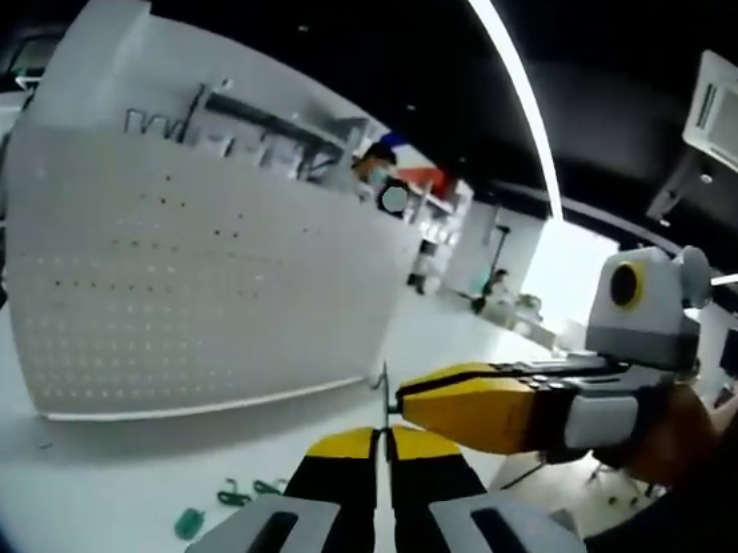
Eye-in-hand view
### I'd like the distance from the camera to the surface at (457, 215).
505.3 centimetres, roughly.

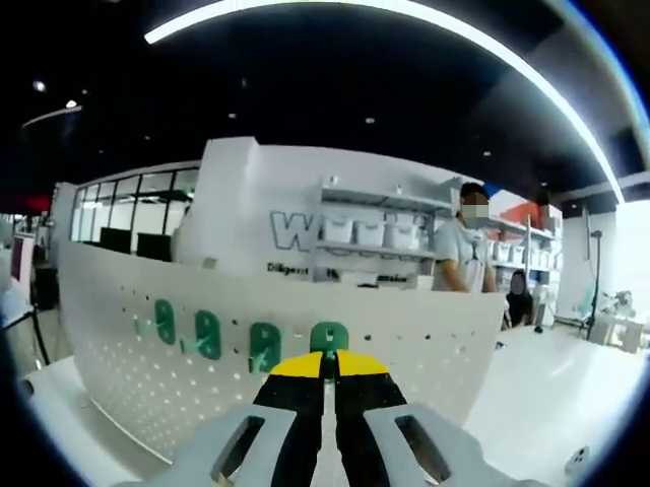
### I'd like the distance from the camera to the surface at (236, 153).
242.8 centimetres, roughly.

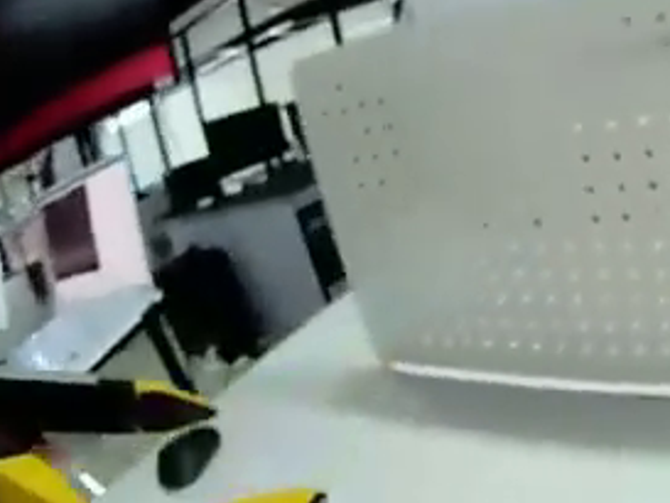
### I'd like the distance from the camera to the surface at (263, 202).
258.5 centimetres, roughly.

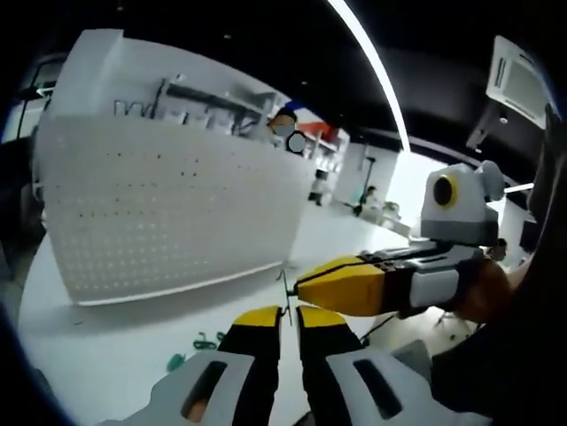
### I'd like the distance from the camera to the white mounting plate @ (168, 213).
31.4 centimetres, roughly.

